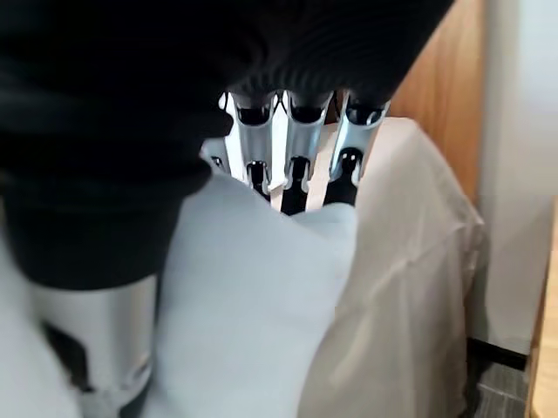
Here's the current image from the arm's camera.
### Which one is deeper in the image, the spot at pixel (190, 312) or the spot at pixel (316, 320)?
spot at pixel (316, 320)

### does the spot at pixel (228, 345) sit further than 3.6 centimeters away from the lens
Yes

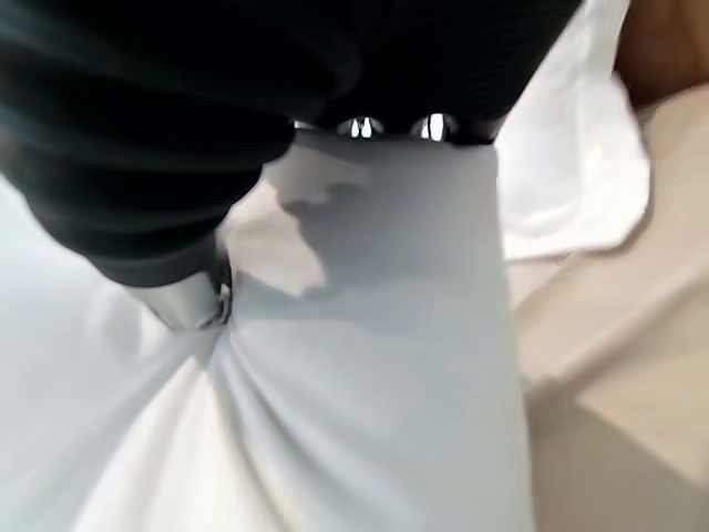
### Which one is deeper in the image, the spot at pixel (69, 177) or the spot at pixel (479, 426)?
spot at pixel (479, 426)

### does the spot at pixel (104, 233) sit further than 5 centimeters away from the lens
Yes

